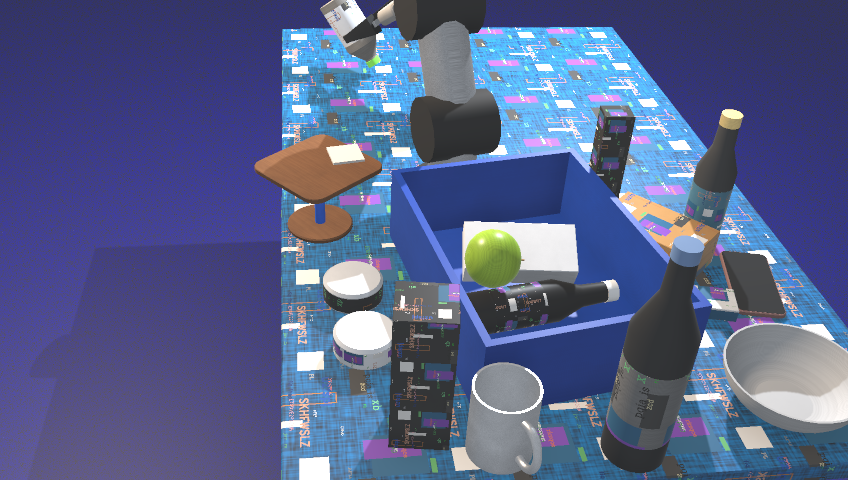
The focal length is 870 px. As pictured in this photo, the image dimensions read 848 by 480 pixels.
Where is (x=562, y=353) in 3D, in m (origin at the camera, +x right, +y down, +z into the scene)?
(0.166, 0.136, 1.041)

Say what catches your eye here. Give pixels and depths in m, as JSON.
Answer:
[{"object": "tile", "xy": [345, 154], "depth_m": 1.340}, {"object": "mug", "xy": [503, 431], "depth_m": 0.955}]

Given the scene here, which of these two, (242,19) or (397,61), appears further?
(242,19)

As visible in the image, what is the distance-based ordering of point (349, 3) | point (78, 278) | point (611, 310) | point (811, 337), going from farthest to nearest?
point (78, 278) → point (349, 3) → point (611, 310) → point (811, 337)

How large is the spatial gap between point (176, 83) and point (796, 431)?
8.754 feet

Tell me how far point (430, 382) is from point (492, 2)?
332.2 centimetres

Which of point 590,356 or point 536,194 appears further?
point 536,194

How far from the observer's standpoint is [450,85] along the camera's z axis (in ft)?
4.410

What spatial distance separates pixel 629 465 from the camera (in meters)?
1.003

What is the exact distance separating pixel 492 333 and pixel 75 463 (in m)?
1.056

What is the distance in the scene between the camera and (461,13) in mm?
1329

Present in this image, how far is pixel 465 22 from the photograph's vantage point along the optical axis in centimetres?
134.4

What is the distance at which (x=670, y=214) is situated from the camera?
1.347 m

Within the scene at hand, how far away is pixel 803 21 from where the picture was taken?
4.005m

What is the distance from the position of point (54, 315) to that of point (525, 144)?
1.263 metres

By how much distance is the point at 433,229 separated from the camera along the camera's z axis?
1377mm

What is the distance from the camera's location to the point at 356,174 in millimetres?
1302

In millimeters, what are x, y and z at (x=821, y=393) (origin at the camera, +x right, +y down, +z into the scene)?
(511, 197, 1116)
